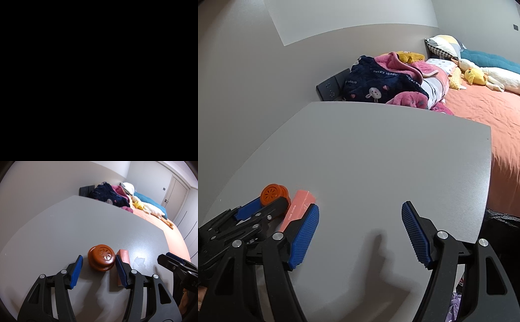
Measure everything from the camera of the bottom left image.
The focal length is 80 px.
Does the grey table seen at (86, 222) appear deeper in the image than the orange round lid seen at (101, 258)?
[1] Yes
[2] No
1
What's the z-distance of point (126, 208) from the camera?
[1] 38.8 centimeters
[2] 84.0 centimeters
1
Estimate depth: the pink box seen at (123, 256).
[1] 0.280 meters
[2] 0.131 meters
2
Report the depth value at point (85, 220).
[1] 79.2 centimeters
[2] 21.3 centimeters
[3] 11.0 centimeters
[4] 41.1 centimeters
2
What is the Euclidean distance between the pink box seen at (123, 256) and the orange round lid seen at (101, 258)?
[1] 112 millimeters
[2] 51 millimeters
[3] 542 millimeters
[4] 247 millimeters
2
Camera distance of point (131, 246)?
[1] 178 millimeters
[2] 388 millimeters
1
